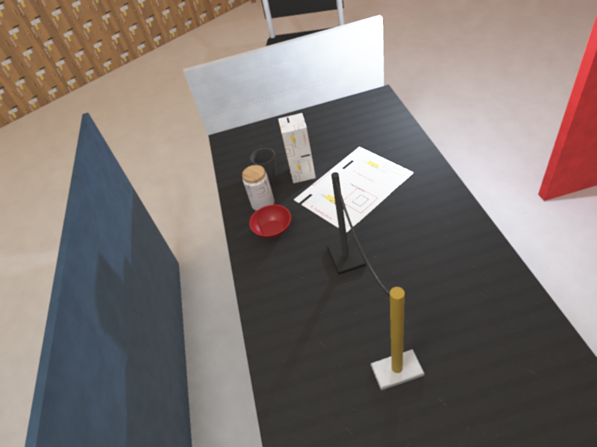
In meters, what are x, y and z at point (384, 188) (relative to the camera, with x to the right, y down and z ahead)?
(0.251, -0.103, 1.306)

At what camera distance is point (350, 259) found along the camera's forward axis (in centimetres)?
113.7

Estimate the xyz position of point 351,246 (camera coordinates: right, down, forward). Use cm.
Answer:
(13.8, 6.1, 116.3)

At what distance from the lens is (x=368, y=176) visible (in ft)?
4.424

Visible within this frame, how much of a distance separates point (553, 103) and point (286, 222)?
76.29 inches

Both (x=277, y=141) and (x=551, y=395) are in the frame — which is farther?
(x=277, y=141)

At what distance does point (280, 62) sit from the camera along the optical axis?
158.7 cm

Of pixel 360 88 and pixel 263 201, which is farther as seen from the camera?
pixel 360 88

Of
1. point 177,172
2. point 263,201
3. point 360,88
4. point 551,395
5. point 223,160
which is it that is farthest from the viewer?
point 177,172

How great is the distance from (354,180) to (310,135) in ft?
0.927

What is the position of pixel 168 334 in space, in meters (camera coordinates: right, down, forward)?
(-0.473, 0.403, 1.629)

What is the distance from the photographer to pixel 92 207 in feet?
4.200

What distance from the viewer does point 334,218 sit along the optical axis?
1.258 metres

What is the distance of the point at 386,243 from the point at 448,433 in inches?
18.69

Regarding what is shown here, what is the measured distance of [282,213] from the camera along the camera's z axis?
4.182 feet

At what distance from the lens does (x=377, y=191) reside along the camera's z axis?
51.22 inches

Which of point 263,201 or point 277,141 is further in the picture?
point 277,141

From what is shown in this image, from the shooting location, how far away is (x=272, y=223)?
127.8cm

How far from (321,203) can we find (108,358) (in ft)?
2.273

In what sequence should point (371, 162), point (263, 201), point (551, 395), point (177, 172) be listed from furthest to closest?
point (177, 172) > point (371, 162) > point (263, 201) > point (551, 395)

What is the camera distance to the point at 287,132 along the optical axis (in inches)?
48.92

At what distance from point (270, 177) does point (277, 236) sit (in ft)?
0.827

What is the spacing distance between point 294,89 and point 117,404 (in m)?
1.188
